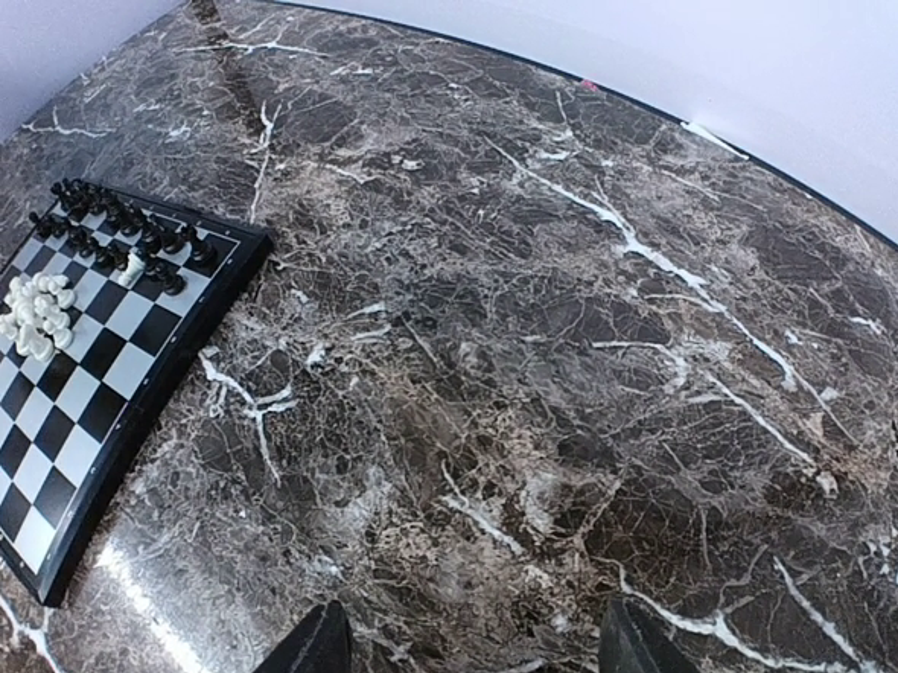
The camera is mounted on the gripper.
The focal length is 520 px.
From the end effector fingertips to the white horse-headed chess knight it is 38.4 cm.
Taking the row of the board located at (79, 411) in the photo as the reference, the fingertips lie below it.
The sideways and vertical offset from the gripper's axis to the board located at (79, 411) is 25.4 cm left and 5.5 cm down.
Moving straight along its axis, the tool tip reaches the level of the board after 16.8 cm.
